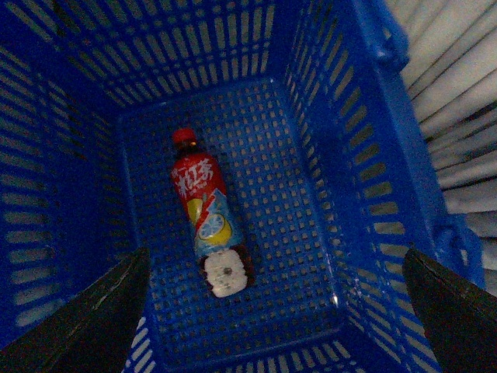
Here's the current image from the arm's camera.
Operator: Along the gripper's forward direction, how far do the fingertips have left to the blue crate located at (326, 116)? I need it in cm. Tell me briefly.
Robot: Roughly 24 centimeters ahead of the tips.
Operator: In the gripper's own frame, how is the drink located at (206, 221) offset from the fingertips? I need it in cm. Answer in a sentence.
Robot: Shift 6 centimeters left, 15 centimeters down and 23 centimeters forward.
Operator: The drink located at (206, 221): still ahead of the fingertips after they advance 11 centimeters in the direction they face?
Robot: yes
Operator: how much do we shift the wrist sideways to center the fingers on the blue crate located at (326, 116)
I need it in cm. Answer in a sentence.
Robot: That's 7 centimeters right.
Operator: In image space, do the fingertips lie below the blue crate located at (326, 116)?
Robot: Yes.
